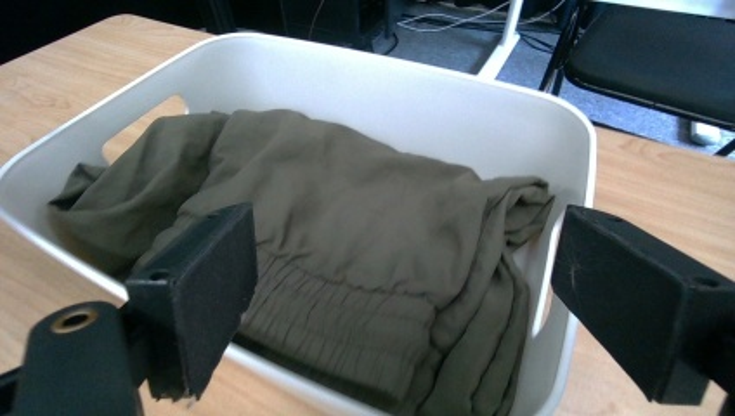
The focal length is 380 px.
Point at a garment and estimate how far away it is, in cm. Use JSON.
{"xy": [389, 309], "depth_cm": 18.8}
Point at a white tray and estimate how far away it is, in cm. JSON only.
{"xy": [491, 125], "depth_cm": 24.3}
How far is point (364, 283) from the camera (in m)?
0.20
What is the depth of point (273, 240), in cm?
22.6
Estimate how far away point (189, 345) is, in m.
0.07
